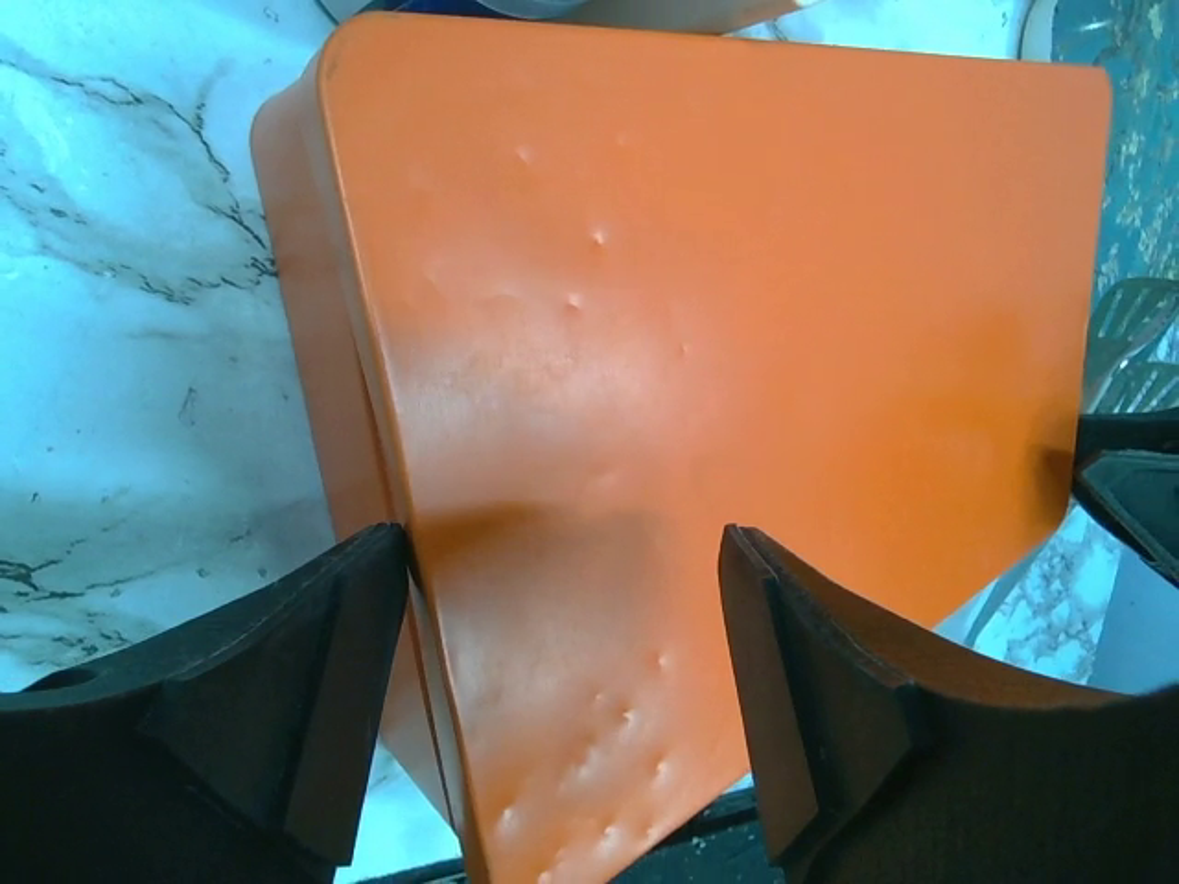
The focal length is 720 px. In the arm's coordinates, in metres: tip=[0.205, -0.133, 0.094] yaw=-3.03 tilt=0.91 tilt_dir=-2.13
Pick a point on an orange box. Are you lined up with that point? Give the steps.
Orange box: pixel (632, 293)
Where the gripper would land if lowered straight down: (529, 527)
Gap right in the picture: about 0.028 m
Gap up in the picture: about 0.050 m
Picture right, in the arm's axes = (cos(yaw), sin(yaw)) = (cos(-3.03), sin(-3.03)) = (-0.994, -0.111)
Picture up, in the arm's axes = (-sin(yaw), cos(yaw)) = (0.111, -0.994)
Move = gap right * picture right + gap up * picture up = 0.028 * (-0.994, -0.111) + 0.050 * (0.111, -0.994) = (-0.022, -0.053) m
Target = tip + move = (0.205, -0.133) + (-0.022, -0.053) = (0.183, -0.186) m
Length of the move = sqrt((-0.022)^2 + (-0.053)^2) = 0.057 m
Lined up (within 0.02 m)? 0.057 >= 0.02, so no
